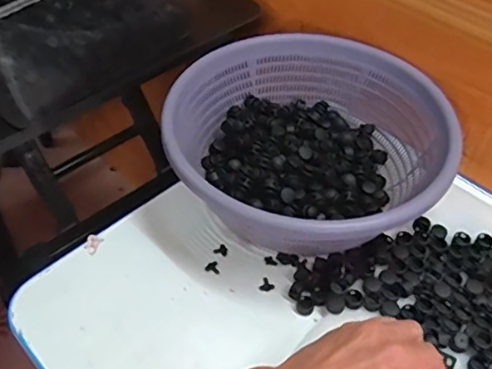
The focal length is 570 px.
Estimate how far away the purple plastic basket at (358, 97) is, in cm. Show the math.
Endpoints: (161, 142), (462, 142)
Actual size ≈ 32.8 cm
Apparent size = 462 - 161 = 301 px
Distance = focal length * actual size / apparent size = 570 * 32.8 / 301 = 62.1 cm
